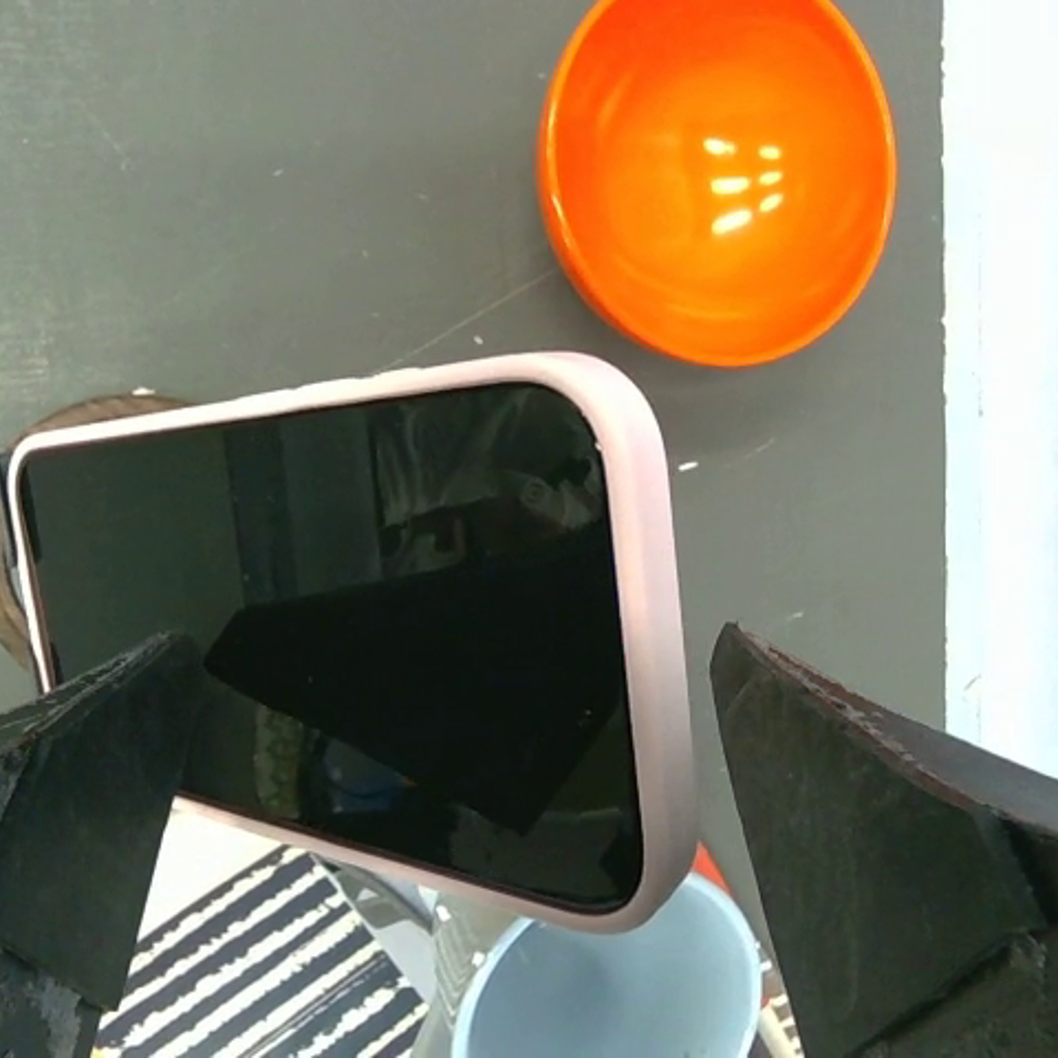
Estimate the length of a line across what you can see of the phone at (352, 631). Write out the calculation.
Actual size ≈ 7.4 cm
Opposite edges: (325, 383), (379, 870)
Size in the image = √((379 − 325)² + (870 − 383)²) = 490 px
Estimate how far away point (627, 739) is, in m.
0.103
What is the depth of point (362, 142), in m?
0.267
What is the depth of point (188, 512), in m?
0.147
